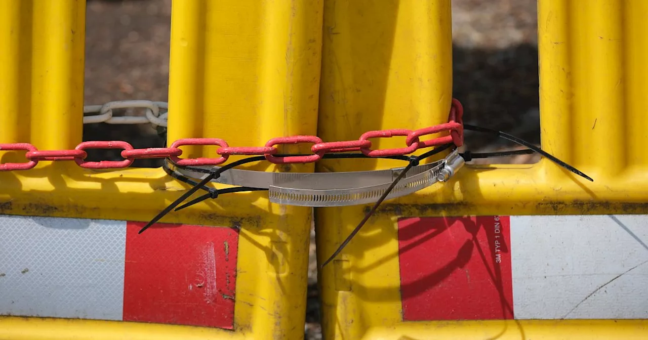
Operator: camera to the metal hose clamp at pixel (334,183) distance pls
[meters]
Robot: 0.748 m.
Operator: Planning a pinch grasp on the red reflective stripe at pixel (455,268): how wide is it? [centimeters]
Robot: 10.3 cm.
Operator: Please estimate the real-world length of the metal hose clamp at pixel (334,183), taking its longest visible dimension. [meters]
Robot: 0.250 m.
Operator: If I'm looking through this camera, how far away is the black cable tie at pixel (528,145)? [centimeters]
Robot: 78.0 cm.
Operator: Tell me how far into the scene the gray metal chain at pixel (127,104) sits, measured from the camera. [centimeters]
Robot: 83.4 cm.
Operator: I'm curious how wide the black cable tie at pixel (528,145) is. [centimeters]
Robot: 0.5 cm.
